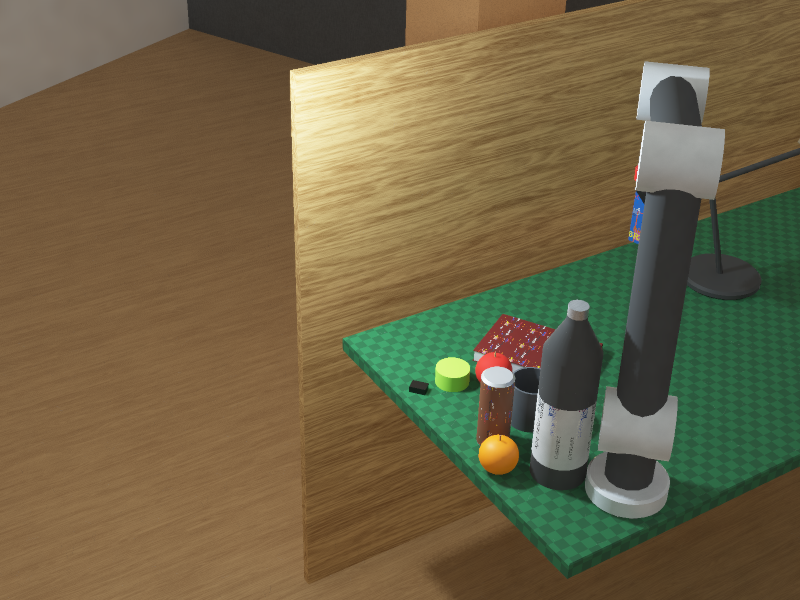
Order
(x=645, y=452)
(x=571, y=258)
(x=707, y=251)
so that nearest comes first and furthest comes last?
(x=645, y=452) → (x=707, y=251) → (x=571, y=258)

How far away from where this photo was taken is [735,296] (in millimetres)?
2277

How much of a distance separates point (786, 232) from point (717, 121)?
12.12 inches

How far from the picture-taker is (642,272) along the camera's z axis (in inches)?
64.36

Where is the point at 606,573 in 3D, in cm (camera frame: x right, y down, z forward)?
(47.0, 62.3, 270.9)

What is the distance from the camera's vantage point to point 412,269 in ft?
7.744

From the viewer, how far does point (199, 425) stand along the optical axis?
3.115 metres

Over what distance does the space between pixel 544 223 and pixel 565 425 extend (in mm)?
826

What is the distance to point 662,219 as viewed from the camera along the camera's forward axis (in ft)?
5.219

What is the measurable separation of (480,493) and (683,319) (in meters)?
0.820

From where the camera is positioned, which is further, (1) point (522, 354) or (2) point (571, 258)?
(2) point (571, 258)

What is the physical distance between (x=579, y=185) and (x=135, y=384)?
1.414 metres

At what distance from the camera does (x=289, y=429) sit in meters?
3.110

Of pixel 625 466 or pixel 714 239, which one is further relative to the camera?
pixel 714 239

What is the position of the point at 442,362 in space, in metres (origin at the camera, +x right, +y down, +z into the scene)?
(0.073, 0.107, 2.043)

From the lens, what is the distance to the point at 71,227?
12.990 feet

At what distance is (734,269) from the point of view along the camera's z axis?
2347 millimetres

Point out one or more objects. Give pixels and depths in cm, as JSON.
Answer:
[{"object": "cap", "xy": [452, 374], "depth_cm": 201.5}]
